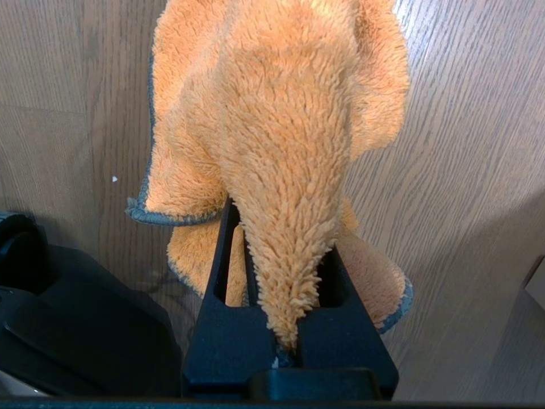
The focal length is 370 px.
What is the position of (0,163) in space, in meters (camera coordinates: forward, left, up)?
(0.451, 0.362, 0.054)

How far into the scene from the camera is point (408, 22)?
400 millimetres

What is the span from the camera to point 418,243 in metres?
0.522

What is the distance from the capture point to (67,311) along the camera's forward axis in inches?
15.91

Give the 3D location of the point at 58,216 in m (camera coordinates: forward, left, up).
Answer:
(0.487, 0.303, -0.017)

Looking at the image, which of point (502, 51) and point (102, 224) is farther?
point (102, 224)

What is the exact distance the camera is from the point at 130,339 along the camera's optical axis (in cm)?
45.1

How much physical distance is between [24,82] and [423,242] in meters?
0.553

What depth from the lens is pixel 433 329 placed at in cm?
59.3

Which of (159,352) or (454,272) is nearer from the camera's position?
(159,352)

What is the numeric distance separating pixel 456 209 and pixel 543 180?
0.105 meters

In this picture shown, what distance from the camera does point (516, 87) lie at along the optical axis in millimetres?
436

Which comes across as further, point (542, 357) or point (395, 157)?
point (542, 357)

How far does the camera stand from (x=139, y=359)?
0.437 metres

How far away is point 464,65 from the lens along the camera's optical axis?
0.423 m

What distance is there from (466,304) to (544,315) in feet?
0.389

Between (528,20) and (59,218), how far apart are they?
0.614 m

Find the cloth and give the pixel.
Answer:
(271, 131)
